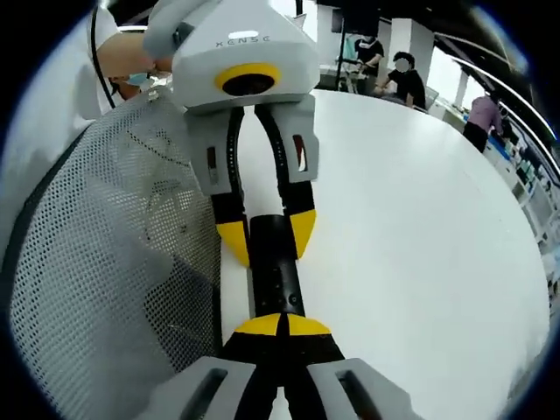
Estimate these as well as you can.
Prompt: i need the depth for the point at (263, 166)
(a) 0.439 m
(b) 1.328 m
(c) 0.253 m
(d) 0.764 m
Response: (c)

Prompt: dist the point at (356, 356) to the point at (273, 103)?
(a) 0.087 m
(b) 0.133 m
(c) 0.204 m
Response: (c)

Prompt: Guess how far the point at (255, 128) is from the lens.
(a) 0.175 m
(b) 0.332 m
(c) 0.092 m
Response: (b)

